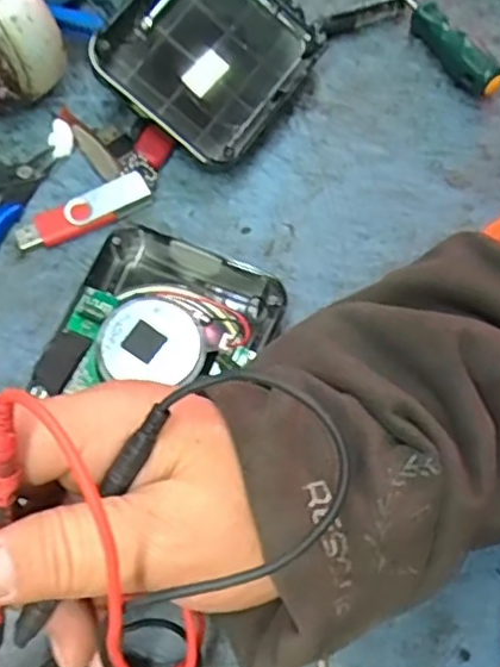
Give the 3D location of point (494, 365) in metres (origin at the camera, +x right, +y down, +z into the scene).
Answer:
(0.086, 0.011, 0.252)

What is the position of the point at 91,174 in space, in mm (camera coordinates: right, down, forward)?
(-88, -87, 388)

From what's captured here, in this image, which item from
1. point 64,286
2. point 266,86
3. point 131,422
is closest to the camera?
point 131,422

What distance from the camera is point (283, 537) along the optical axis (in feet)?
0.69

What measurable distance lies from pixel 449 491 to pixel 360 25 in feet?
1.01

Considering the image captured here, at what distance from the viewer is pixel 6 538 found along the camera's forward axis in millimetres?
201

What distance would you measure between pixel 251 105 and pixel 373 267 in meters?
0.12

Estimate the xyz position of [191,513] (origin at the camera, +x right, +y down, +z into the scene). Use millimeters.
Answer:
(-17, 53, 207)

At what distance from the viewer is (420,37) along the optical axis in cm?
43.2

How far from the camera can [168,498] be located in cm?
20.8

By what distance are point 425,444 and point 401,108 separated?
0.817 feet

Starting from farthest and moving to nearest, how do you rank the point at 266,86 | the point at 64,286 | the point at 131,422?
1. the point at 266,86
2. the point at 64,286
3. the point at 131,422

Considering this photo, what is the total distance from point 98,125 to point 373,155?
6.14 inches

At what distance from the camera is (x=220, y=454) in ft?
0.71

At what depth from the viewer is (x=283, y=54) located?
404 millimetres

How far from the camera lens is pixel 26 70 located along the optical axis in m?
0.37

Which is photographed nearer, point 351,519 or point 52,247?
point 351,519

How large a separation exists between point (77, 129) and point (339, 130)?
0.482ft

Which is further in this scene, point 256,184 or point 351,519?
point 256,184

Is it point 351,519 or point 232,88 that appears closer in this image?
point 351,519

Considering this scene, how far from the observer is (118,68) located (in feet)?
1.25

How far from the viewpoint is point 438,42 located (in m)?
0.42

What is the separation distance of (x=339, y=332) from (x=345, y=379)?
0.087ft
